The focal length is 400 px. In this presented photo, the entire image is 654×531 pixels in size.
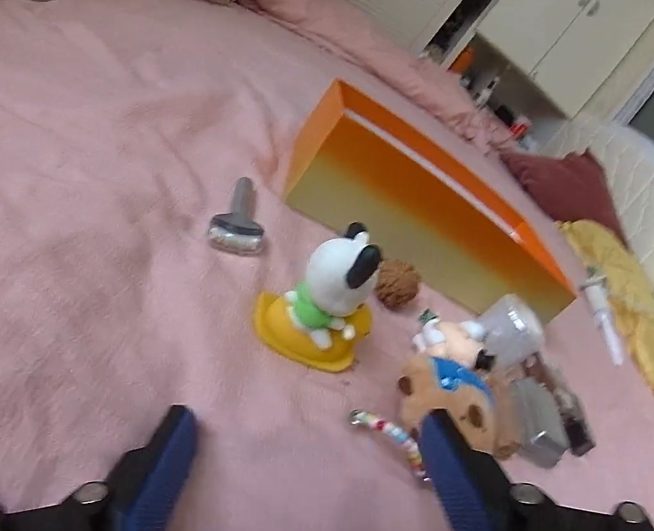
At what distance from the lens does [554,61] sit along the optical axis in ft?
4.59

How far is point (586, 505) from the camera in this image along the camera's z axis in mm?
191

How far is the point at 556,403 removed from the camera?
0.23m

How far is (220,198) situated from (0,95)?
15.2 centimetres

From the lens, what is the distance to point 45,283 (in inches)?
4.04

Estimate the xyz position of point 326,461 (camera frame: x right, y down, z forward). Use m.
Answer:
(0.000, 0.067, 0.124)

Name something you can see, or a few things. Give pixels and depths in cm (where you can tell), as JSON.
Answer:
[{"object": "orange box", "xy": [411, 198], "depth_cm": 22.6}, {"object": "blue cap", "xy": [450, 375], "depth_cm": 15.6}, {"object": "brown walnut-like ball", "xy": [397, 281], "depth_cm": 21.3}, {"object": "bead chain", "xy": [391, 434]}]

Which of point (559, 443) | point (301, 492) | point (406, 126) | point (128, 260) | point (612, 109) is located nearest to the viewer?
point (301, 492)

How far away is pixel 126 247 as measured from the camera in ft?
0.45

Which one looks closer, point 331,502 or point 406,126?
point 331,502

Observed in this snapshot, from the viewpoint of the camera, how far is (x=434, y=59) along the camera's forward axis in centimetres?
152.8

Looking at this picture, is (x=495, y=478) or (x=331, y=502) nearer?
(x=495, y=478)

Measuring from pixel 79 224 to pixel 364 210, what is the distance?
0.513 feet

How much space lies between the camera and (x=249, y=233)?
0.18 metres

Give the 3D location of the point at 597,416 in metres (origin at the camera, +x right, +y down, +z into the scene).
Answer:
(0.267, 0.136, 0.297)

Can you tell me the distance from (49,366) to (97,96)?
0.615 ft

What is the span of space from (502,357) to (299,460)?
0.539 ft

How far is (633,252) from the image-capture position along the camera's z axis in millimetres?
1033
